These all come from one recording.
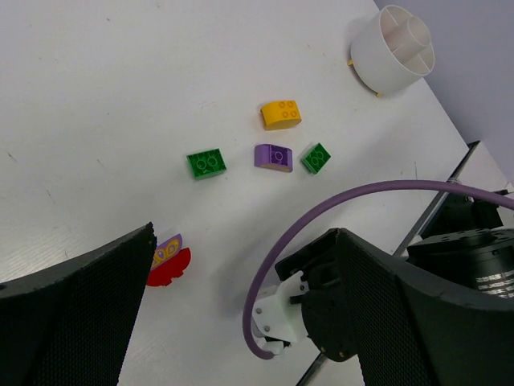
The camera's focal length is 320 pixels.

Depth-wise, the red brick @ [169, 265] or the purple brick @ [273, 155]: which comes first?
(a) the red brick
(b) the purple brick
a
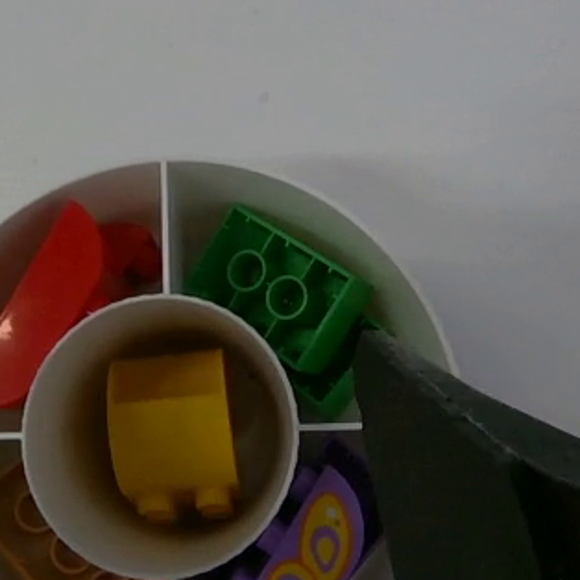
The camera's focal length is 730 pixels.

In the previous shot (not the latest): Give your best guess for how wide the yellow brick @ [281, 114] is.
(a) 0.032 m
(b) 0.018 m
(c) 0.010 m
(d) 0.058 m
d
